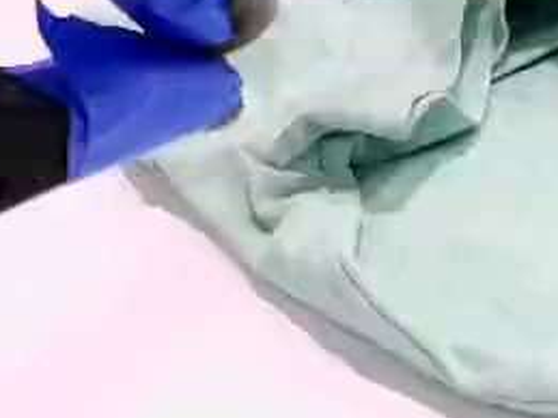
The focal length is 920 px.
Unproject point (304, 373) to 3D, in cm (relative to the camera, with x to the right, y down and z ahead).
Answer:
(0.4, 2.9, 15.5)

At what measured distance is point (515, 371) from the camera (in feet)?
0.45

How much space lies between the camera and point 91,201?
0.801ft

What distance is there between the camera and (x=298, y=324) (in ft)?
0.55

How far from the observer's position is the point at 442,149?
0.651ft

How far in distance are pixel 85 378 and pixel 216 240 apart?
44 millimetres

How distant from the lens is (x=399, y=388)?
0.476ft

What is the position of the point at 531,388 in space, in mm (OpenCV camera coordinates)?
(35, 27, 134)

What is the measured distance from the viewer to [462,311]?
15.3 centimetres

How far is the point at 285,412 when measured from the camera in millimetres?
149

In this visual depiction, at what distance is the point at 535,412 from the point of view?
0.434ft

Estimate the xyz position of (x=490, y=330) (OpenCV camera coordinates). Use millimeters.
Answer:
(33, 20, 147)

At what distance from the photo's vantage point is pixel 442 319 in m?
0.15
